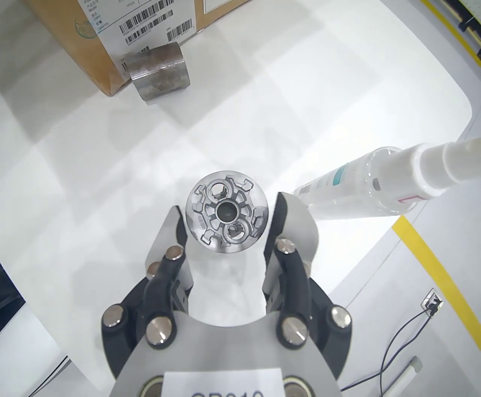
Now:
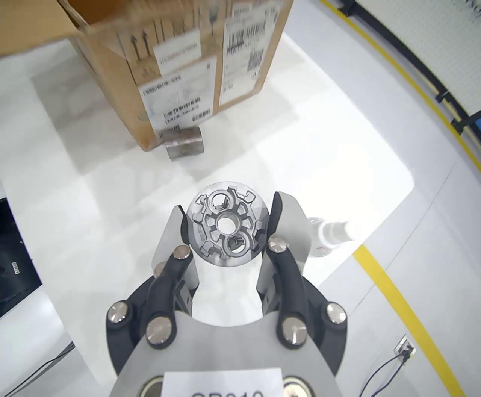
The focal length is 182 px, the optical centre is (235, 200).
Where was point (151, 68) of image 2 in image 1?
out of view
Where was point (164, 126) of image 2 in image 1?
[125, 49]
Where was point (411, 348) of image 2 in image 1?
[438, 301]
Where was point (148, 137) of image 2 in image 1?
[106, 70]
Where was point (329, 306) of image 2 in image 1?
on the gripper
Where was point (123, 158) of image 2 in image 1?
[82, 111]
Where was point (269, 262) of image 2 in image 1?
on the gripper
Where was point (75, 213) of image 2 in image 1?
[33, 193]
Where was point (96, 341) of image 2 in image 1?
[87, 348]
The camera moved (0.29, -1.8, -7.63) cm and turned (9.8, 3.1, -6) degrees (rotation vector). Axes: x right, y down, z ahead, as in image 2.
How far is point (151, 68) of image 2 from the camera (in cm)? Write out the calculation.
Same point in image 1: out of view, so can't triangulate
Depth by eye ≈ 16.8 cm
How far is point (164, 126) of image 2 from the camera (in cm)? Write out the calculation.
Same point in image 1: (125, 49)
Lens distortion: too large to triangulate
Depth by eye ≈ 24.9 cm
